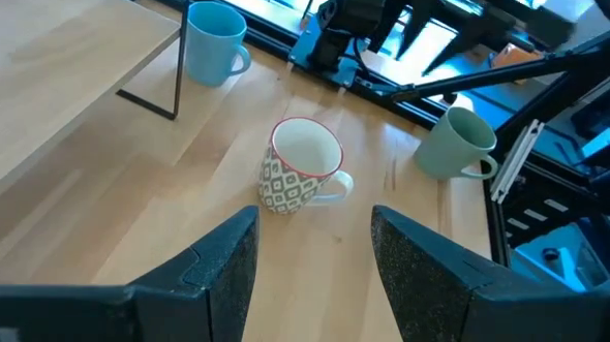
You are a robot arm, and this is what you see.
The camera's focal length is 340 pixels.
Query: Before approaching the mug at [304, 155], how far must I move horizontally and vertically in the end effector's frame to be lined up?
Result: Right 1.5 cm; down 7.9 cm
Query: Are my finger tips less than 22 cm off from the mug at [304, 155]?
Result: No
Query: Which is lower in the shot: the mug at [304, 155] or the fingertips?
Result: The fingertips
